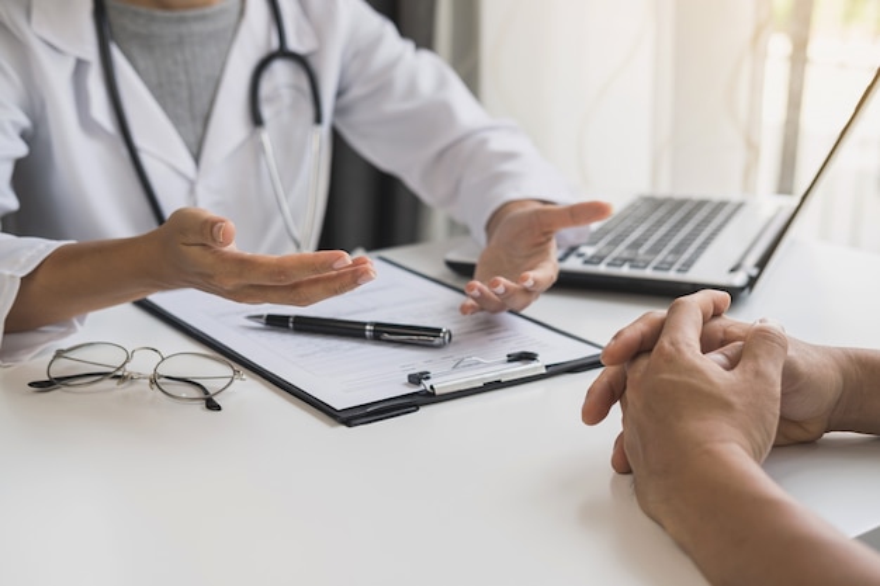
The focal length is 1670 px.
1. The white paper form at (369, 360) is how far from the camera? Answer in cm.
113.1
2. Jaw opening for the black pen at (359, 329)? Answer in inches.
0.4
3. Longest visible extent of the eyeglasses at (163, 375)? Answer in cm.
14.6
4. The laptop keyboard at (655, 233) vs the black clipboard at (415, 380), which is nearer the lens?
black clipboard
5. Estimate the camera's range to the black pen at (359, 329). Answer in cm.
116.9
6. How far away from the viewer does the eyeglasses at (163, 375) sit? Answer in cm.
111.9
